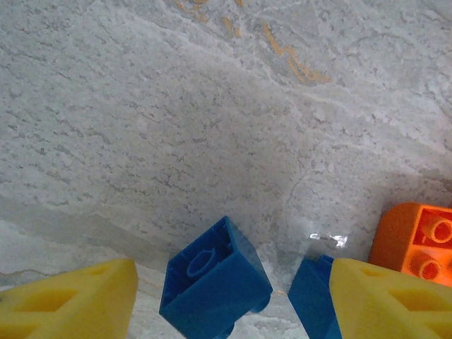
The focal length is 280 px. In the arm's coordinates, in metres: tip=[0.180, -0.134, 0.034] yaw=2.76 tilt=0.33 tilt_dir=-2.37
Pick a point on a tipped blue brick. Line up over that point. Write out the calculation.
Tipped blue brick: at (215, 279)
Going straight down, the gripper lands at: (233, 274)
Error right in the picture ≈ -0.007 m
Error up in the picture ≈ 0.003 m
Picture right, in the arm's axes = (cos(yaw), sin(yaw)) = (cos(2.76), sin(2.76)) = (-0.928, 0.372)
Picture up, in the arm's axes = (-sin(yaw), cos(yaw)) = (-0.372, -0.928)
Move = error right × picture right + error up × picture up = -0.007 × (-0.928, 0.372) + 0.003 × (-0.372, -0.928) = (0.005, -0.005) m
Goal = tip + move = (0.180, -0.134) + (0.005, -0.005) = (0.185, -0.139) m
Distance to move = √(0.005² + (-0.005)²) = 0.007 m
Lined up already (within 0.02 m)? 0.007 < 0.02, so yes
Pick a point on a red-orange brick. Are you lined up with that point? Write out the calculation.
Red-orange brick: at (420, 244)
Going straight down, the gripper lands at: (233, 274)
Error right in the picture ≈ 0.074 m
Error up in the picture ≈ 0.005 m
Picture right, in the arm's axes = (cos(yaw), sin(yaw)) = (cos(2.76), sin(2.76)) = (-0.928, 0.372)
Picture up, in the arm's axes = (-sin(yaw), cos(yaw)) = (-0.372, -0.928)
Move = error right × picture right + error up × picture up = 0.074 × (-0.928, 0.372) + 0.005 × (-0.372, -0.928) = (-0.071, 0.023) m
Goal = tip + move = (0.180, -0.134) + (-0.071, 0.023) = (0.109, -0.111) m
Distance to move = √((-0.071)² + 0.023²) = 0.075 m
Lined up (within 0.02 m)? 0.075 ≥ 0.02, so no
